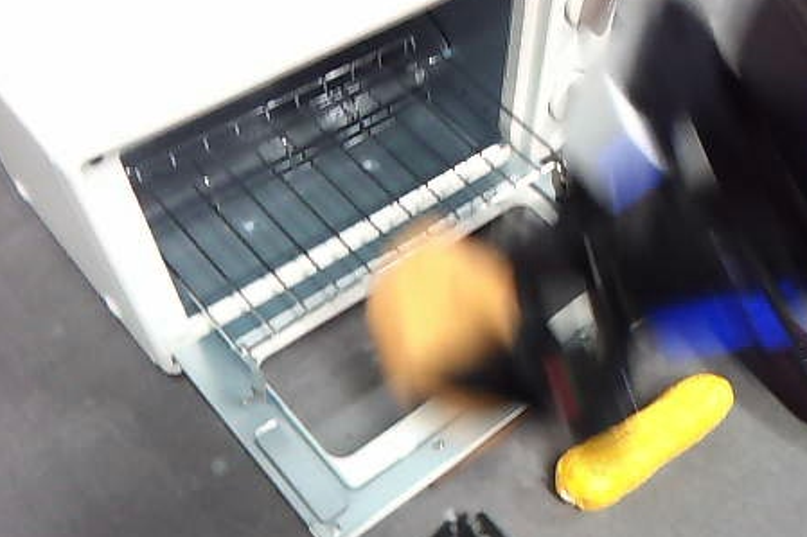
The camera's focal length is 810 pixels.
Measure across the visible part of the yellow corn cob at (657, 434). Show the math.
Actual size ~ 12.9 cm
Endpoints: (559, 496), (730, 390)
Apparent size = sqrt((730 - 559)**2 + (496 - 390)**2) = 201 px
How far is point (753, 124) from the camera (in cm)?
25.0
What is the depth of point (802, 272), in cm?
26.1
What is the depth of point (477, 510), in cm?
49.3
